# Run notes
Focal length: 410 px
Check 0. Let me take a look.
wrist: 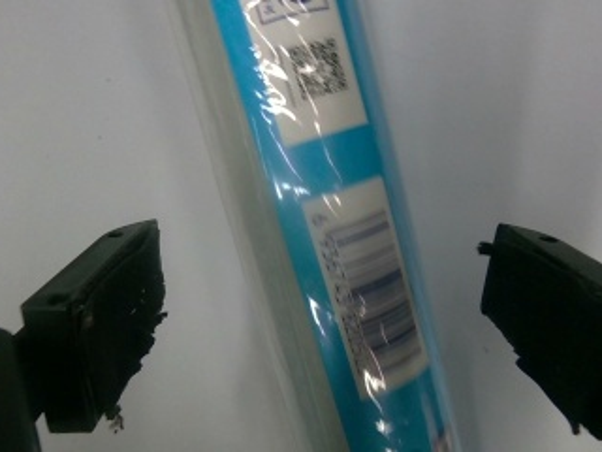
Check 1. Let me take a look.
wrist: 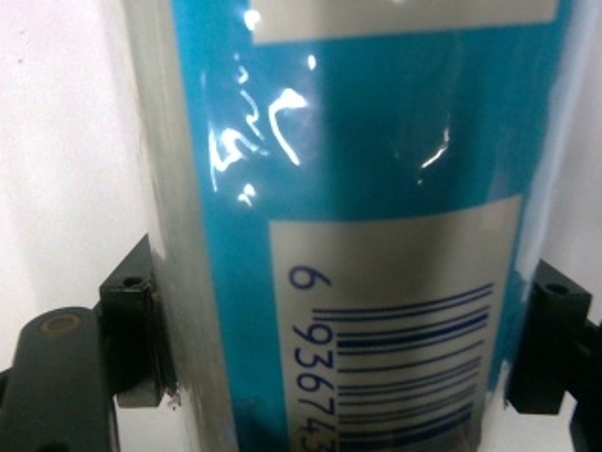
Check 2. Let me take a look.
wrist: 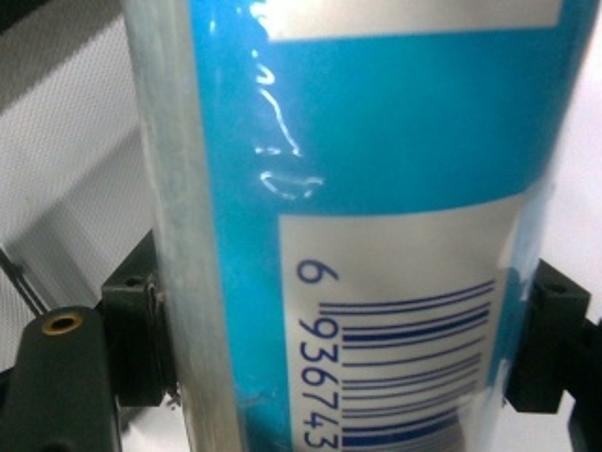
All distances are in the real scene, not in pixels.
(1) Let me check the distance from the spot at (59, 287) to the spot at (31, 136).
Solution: 12.4 centimetres.
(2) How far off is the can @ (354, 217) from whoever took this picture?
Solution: 5.2 centimetres.
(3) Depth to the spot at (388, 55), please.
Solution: 4.5 centimetres.
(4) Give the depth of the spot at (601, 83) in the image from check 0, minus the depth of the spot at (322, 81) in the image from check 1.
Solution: 12.5 centimetres.
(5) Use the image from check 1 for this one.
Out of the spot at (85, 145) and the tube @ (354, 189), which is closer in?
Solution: The tube @ (354, 189).
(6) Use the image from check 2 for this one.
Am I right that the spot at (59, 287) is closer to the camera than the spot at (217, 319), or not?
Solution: No.
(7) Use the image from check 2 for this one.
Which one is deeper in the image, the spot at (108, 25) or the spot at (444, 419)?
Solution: The spot at (108, 25).
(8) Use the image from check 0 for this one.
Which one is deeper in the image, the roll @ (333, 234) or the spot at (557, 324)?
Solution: The roll @ (333, 234).
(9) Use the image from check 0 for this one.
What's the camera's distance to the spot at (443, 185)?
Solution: 17.4 centimetres.
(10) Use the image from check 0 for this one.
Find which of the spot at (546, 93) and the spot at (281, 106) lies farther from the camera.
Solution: The spot at (546, 93).
